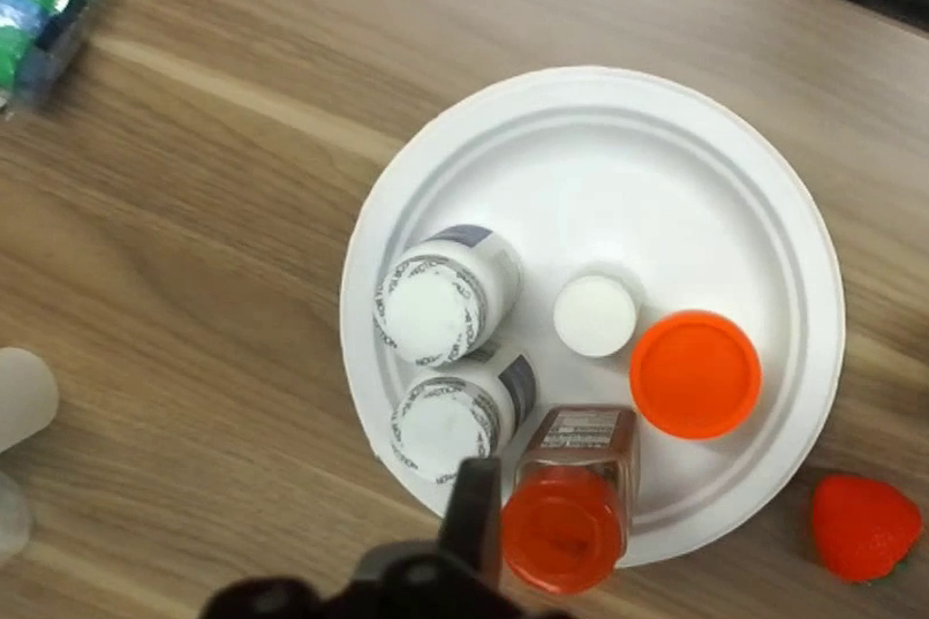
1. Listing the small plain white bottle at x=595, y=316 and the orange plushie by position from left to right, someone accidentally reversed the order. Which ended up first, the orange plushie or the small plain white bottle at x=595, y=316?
the orange plushie
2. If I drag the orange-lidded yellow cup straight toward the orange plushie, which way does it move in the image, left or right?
right
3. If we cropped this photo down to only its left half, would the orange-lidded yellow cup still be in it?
no
